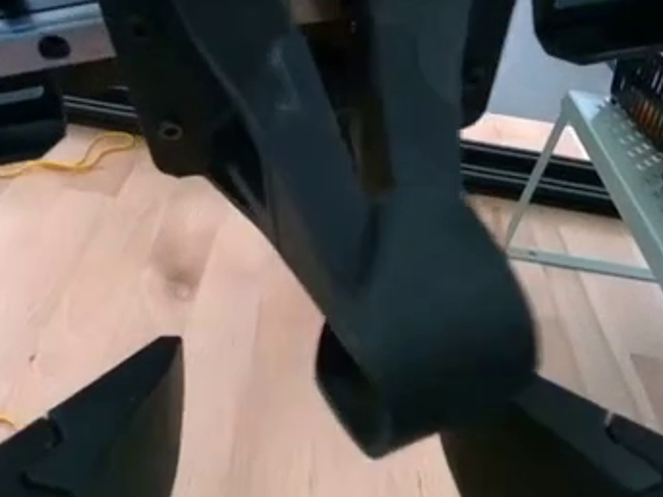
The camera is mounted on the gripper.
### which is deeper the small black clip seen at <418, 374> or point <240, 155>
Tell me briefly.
Point <240, 155> is further.

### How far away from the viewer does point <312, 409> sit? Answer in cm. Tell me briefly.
It's roughly 40.3 cm from the lens.

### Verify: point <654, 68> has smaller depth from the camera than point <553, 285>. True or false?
True.

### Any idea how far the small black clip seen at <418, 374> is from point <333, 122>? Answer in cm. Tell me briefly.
Close to 3.6 cm.

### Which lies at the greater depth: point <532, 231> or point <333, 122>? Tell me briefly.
Point <532, 231> is further away.

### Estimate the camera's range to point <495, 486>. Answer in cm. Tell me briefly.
Looks like 8.8 cm.

